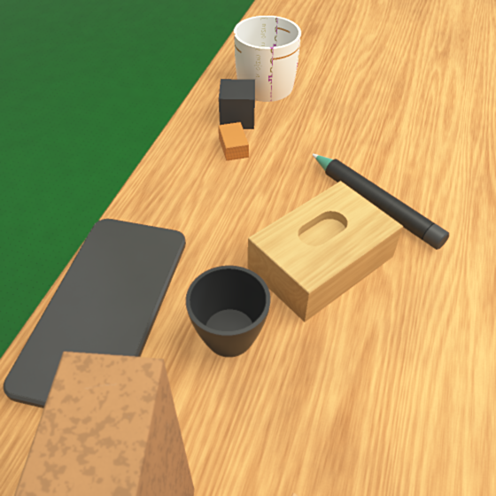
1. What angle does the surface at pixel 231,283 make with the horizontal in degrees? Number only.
79
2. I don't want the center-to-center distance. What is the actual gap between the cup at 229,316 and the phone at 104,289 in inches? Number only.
1.3
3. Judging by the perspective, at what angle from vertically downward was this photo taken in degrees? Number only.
41
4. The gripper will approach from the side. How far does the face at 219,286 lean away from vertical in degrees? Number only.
11
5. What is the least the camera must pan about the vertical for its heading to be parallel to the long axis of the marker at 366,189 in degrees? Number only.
42
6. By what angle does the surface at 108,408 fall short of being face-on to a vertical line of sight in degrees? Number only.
0
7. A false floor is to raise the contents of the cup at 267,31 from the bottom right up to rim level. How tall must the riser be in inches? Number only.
2.1
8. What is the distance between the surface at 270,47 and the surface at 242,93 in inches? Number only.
3.7
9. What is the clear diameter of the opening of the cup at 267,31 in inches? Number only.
2.3
